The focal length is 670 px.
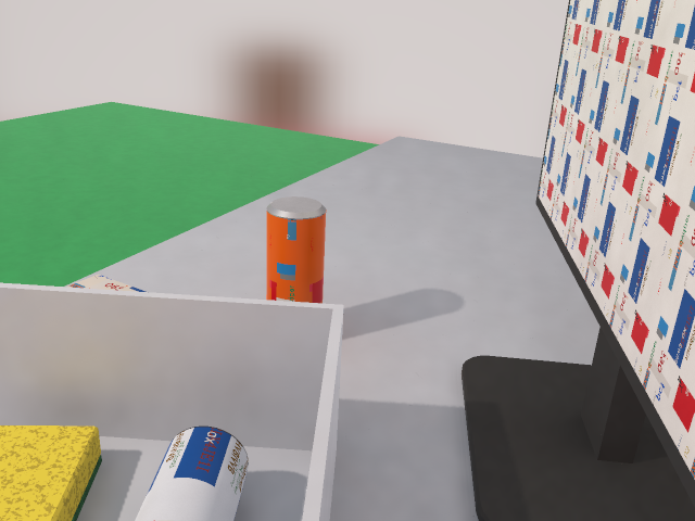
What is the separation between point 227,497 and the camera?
388mm

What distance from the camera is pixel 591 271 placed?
50.5 cm

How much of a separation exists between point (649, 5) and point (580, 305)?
0.388m

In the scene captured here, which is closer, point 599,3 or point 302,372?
point 302,372

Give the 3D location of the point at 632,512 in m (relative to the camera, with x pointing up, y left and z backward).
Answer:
(-0.165, -0.186, -0.438)

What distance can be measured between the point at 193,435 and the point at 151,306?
92mm

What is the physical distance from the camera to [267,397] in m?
0.474

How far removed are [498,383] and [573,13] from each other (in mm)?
351

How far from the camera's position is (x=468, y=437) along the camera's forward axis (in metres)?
0.511

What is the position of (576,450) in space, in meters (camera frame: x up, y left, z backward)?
(-0.140, -0.168, -0.494)

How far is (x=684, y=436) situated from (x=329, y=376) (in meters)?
0.180

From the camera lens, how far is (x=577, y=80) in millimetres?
596

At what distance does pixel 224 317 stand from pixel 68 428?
130 mm

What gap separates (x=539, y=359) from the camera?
0.632 meters

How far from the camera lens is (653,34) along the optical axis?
41.5cm

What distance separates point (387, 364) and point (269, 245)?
0.495 ft

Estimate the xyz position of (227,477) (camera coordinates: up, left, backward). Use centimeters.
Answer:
(-12.8, 7.1, -39.8)

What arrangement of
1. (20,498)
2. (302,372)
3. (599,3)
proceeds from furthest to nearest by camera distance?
(599,3) → (302,372) → (20,498)

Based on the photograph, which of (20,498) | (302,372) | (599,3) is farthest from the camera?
(599,3)

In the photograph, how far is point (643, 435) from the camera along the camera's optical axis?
0.515m

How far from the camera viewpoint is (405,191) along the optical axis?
3.652ft
